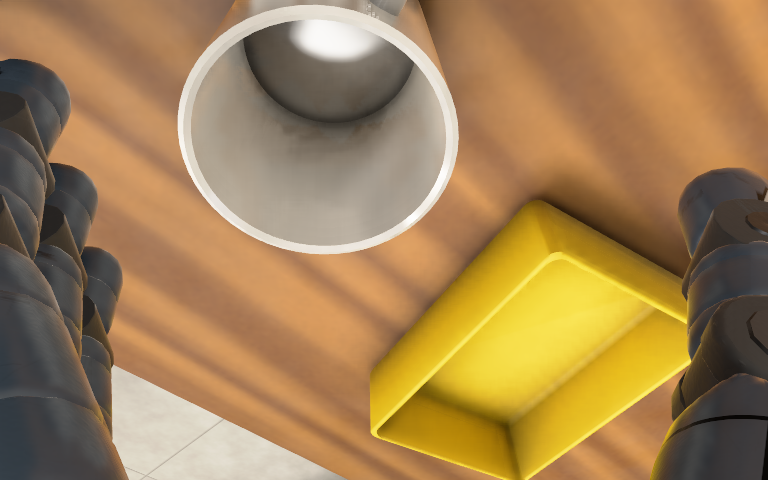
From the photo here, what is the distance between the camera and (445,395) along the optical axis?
43.1cm

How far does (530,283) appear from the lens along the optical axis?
36.5 centimetres

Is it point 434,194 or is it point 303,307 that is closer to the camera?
point 434,194

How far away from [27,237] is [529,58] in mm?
245

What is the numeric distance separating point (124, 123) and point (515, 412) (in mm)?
335

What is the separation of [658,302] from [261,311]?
23.4 cm

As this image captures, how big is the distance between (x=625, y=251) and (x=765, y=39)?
126 millimetres

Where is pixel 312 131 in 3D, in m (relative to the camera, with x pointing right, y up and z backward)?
(-0.034, 0.052, -0.280)

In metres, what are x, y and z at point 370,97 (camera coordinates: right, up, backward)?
(-0.006, 0.068, -0.281)

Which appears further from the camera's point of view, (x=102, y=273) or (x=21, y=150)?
(x=102, y=273)

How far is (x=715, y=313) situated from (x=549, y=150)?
229 mm

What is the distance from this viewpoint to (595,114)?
298mm

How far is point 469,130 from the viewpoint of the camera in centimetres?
30.1

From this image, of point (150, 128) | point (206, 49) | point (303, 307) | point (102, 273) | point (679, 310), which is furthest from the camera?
point (303, 307)

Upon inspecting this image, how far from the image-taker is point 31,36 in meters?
0.264

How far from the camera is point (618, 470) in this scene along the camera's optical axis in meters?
0.510

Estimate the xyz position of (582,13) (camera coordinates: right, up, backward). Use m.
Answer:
(0.090, 0.103, -0.266)

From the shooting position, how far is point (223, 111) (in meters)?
0.226

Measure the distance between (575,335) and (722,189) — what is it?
0.941ft

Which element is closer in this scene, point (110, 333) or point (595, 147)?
point (595, 147)

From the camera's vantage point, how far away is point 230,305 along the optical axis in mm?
372

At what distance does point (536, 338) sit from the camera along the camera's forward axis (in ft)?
1.300

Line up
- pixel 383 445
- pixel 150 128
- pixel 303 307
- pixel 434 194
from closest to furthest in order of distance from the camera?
pixel 434 194 < pixel 150 128 < pixel 303 307 < pixel 383 445
